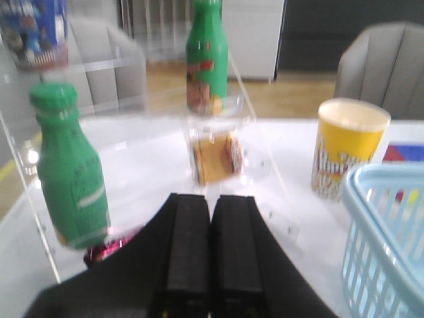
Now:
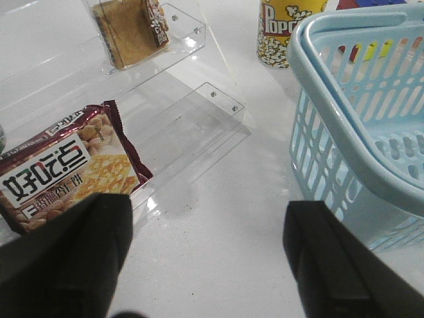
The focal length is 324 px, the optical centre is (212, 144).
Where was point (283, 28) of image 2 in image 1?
[335, 167]
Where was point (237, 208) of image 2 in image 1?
out of view
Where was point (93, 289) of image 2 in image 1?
on the gripper
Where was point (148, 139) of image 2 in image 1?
hidden
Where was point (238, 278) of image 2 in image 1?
out of view
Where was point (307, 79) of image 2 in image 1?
[357, 213]
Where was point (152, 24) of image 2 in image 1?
[232, 156]
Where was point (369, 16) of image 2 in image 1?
[409, 169]
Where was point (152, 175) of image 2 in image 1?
hidden
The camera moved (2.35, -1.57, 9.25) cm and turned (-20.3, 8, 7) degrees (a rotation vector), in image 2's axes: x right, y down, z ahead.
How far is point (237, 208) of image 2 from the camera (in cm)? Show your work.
In image 1: out of view, so can't triangulate
Depth by eye ≈ 40.5 cm
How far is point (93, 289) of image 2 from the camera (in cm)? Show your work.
In image 1: it moves with the camera, so can't triangulate
Depth by eye ≈ 7.6 cm
